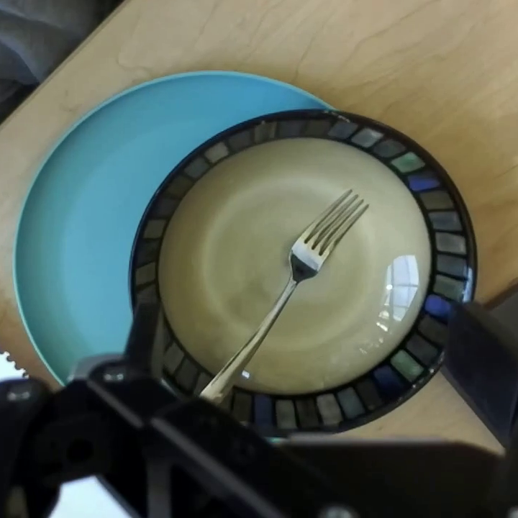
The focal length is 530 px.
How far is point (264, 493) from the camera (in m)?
0.074
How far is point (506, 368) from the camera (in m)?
0.128
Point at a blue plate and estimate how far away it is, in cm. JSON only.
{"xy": [111, 160], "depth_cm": 33.7}
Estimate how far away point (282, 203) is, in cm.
33.8
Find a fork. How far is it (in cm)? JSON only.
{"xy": [316, 243], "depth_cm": 34.5}
